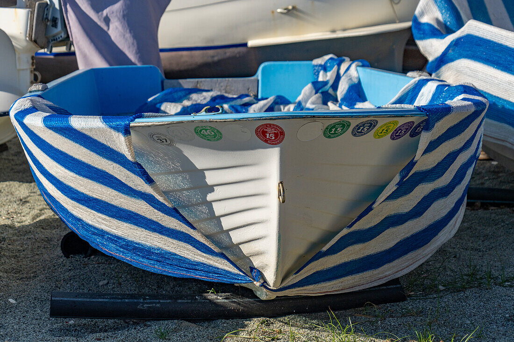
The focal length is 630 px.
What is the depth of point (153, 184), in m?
1.828
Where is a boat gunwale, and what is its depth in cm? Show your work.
Pixel: (282, 116)
Edge pixels: (130, 124), (424, 112)
Size in pixels = √((424 - 130)² + (124 - 112)²) = 294 px
True size ≈ 77.5 cm
Depth = focal length · true size / size in pixels = 630 · 77.5 / 294 = 166.1 cm
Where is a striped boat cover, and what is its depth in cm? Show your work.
Pixel: (179, 248)
Edge pixels: (39, 187), (463, 202)
Size in pixels = √((463 - 39)² + (202 - 187)²) = 424 px
True size ≈ 131.4 cm
Depth = focal length · true size / size in pixels = 630 · 131.4 / 424 = 195.2 cm
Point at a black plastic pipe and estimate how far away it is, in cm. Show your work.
Pixel: (211, 304)
Edge pixels: (50, 310), (404, 299)
Size in pixels = √((404 - 50)² + (310 - 299)²) = 354 px
True size ≈ 115.3 cm
Depth = focal length · true size / size in pixels = 630 · 115.3 / 354 = 205.2 cm
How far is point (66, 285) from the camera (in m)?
2.247
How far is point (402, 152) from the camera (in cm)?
181.9
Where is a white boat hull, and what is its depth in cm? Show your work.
Pixel: (256, 174)
Edge pixels: (152, 177), (390, 180)
Size in pixels = √((390 - 152)² + (180 - 177)²) = 238 px
True size ≈ 67.7 cm
Depth = focal length · true size / size in pixels = 630 · 67.7 / 238 = 179.2 cm
